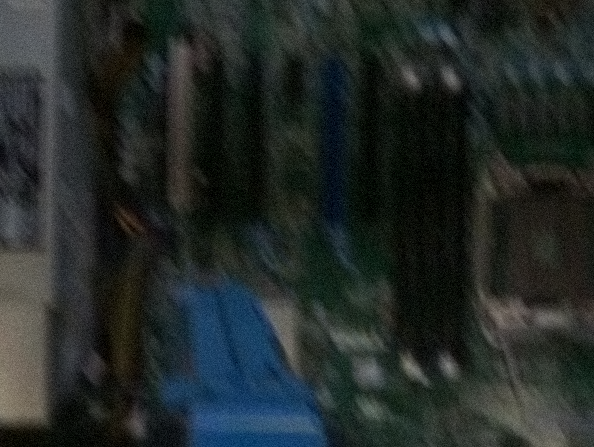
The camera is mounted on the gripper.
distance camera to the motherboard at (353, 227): 469 mm
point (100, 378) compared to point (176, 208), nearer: point (100, 378)
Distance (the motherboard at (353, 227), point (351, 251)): 13 mm
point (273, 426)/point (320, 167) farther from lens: point (320, 167)
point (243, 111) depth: 459 mm
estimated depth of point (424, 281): 472 mm
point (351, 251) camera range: 469 mm
